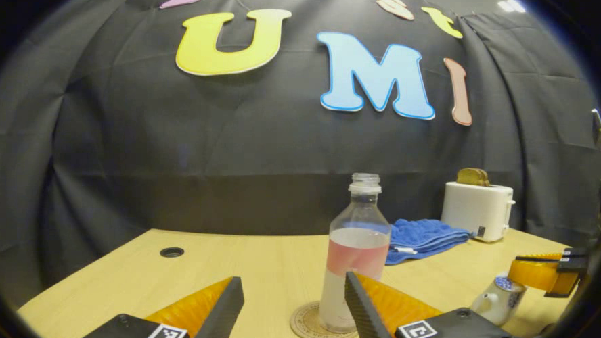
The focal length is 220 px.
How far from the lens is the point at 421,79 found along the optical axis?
630 mm

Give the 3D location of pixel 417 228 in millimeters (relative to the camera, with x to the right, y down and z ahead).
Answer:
(330, 183, 523)

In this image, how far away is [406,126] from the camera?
630mm

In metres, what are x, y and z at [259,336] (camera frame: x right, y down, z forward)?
(-0.047, 0.235, 0.187)

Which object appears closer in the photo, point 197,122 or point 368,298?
point 368,298

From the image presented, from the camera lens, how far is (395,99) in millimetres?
619

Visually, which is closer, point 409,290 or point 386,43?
point 409,290

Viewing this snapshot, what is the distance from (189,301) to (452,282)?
1.390 ft

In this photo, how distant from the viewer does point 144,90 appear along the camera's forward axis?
49.3cm

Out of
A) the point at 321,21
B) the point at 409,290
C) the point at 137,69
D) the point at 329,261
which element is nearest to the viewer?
the point at 329,261

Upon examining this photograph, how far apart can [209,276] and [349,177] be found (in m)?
0.47

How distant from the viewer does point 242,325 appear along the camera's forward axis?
0.21m

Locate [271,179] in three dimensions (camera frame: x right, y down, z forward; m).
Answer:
(-0.079, 0.032, 0.587)

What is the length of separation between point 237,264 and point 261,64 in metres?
0.60

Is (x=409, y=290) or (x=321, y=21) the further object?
(x=321, y=21)

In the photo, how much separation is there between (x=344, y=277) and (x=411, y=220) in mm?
581

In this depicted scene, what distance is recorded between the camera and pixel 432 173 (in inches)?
25.71

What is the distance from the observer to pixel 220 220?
0.57 meters

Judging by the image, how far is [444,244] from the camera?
0.44 m

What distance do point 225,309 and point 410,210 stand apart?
0.70m

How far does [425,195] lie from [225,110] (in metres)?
0.71

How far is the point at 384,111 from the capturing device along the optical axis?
24.35 inches

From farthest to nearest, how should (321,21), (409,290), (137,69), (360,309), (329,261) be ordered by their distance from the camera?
(321,21)
(137,69)
(409,290)
(329,261)
(360,309)
